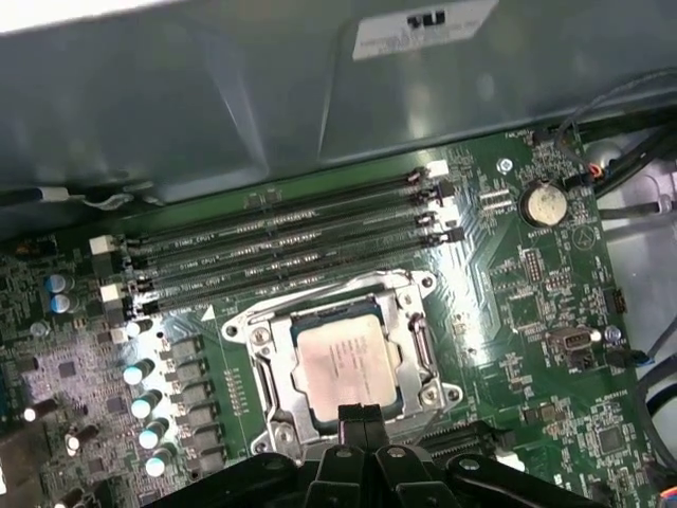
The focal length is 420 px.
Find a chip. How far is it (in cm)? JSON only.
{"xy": [344, 367], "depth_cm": 18.9}
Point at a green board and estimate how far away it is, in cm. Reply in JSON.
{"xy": [518, 280], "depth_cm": 20.6}
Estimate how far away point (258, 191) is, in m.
0.195
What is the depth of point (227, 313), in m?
0.193
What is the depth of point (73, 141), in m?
0.110
